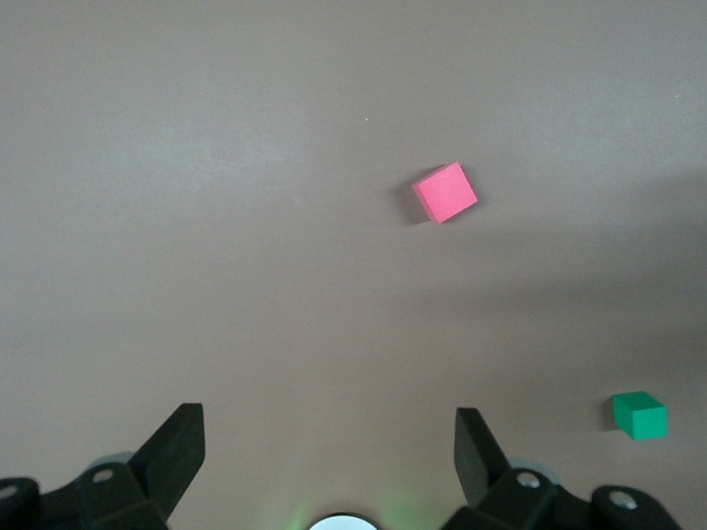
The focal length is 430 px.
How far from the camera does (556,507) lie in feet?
0.325

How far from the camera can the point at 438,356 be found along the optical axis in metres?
0.667

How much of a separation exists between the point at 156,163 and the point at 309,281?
27.7 centimetres

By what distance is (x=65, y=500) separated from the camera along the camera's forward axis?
10.2 cm

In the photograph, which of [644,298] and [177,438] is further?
[644,298]

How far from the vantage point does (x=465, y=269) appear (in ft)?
2.104

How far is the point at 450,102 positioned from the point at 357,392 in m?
0.455

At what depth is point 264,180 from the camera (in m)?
0.615

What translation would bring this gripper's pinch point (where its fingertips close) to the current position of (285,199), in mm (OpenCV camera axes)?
(-93, -164, 456)

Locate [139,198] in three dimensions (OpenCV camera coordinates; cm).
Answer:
(-31.6, -10.4, 62.0)

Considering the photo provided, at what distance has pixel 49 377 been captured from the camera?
671mm

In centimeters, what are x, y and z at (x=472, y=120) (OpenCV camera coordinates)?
(16.2, -21.0, 60.1)

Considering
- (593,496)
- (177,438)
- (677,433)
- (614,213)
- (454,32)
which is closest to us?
(593,496)

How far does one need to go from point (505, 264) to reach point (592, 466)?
14.96 inches

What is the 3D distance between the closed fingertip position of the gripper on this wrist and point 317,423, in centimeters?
55.8

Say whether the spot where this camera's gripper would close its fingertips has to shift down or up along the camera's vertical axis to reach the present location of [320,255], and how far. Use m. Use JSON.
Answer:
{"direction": "up", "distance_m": 0.083}

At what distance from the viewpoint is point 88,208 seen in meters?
0.622

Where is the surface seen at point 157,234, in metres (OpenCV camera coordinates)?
(-0.295, -0.052, 0.630)

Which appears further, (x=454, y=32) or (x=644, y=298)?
(x=644, y=298)

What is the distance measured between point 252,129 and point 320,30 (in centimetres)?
16.3

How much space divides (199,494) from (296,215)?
49.5cm

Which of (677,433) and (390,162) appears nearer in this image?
(390,162)

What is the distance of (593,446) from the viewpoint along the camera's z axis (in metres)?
0.697

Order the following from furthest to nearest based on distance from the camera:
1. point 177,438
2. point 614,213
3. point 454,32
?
point 614,213 → point 454,32 → point 177,438

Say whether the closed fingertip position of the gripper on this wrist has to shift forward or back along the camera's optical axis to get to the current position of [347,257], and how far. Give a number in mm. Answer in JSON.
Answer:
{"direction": "forward", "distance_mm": 473}

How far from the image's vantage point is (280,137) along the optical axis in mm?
604

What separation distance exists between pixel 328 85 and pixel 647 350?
2.069 ft
